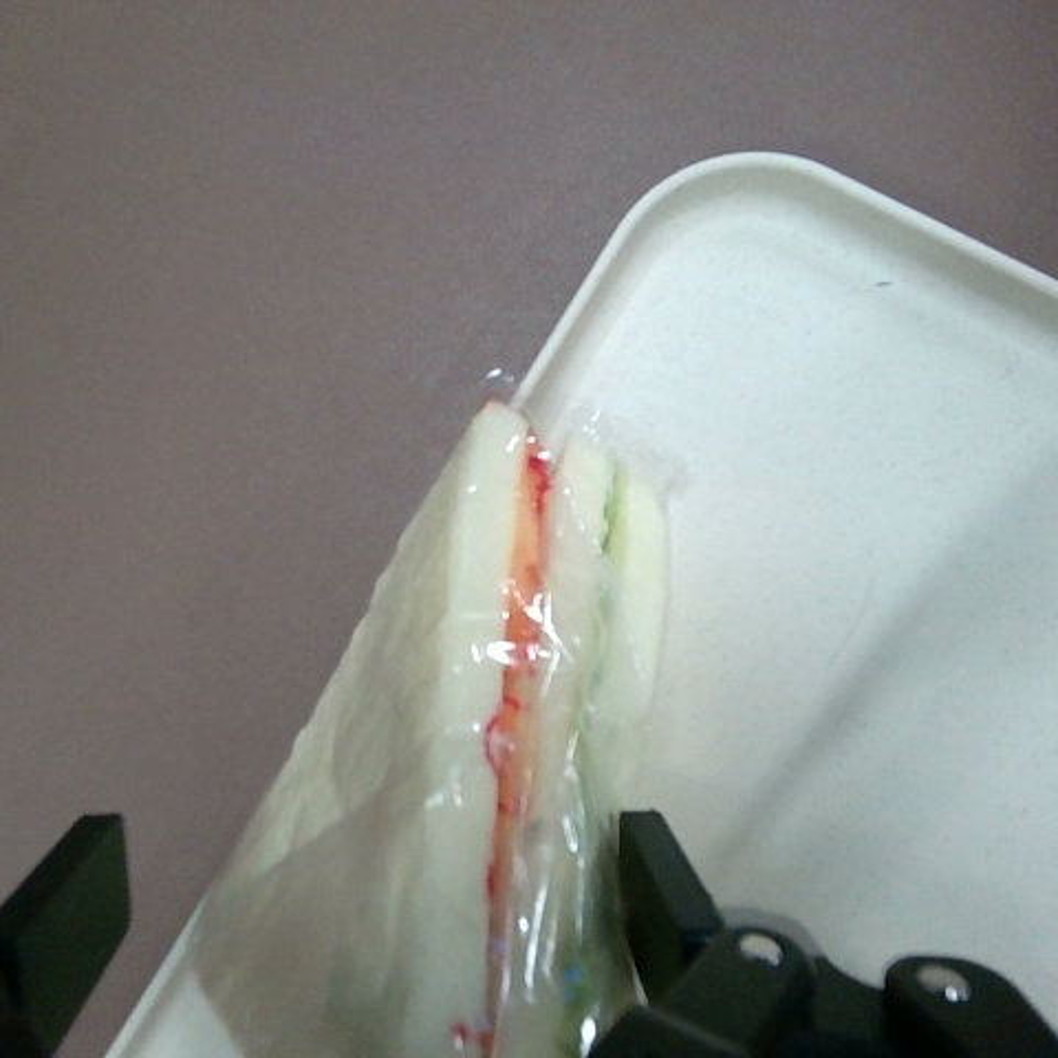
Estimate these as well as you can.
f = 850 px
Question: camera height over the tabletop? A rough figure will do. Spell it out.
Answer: Two hundred eight millimetres.

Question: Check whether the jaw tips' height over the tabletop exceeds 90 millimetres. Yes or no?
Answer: No.

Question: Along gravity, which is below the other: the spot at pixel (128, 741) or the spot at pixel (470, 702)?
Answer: The spot at pixel (128, 741).

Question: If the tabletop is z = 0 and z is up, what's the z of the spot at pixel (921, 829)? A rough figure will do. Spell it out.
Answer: Zero millimetres.

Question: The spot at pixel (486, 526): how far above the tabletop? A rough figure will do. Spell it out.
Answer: Fifty-one millimetres.

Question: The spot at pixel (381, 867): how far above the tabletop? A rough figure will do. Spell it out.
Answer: Sixty-eight millimetres.

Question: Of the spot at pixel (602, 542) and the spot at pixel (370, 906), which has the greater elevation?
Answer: The spot at pixel (370, 906).

